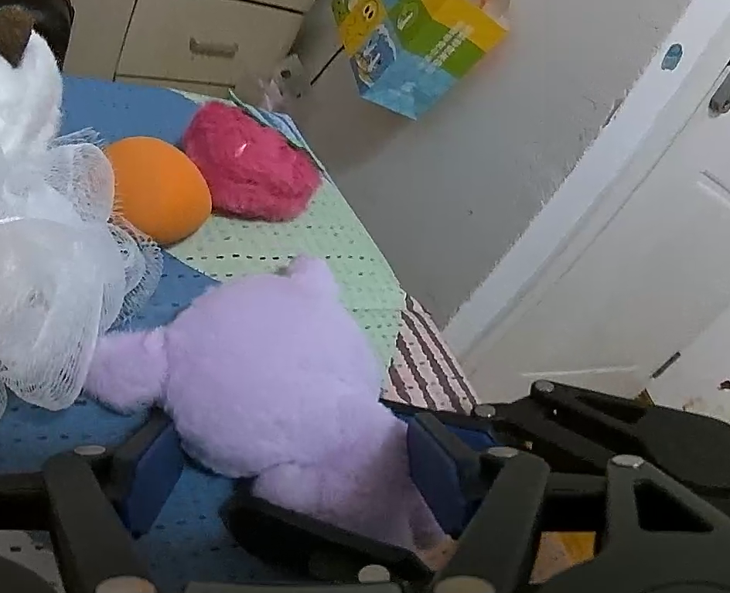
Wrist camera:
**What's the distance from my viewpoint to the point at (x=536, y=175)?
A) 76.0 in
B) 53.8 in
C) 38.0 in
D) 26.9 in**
D

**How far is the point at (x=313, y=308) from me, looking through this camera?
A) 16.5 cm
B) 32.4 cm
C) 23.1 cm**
A

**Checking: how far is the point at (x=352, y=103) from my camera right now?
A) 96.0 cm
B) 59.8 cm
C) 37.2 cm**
A

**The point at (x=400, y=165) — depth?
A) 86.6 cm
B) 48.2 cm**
A

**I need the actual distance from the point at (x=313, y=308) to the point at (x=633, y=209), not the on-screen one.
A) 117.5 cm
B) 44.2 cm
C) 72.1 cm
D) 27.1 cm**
C

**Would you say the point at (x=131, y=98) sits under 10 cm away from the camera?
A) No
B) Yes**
A

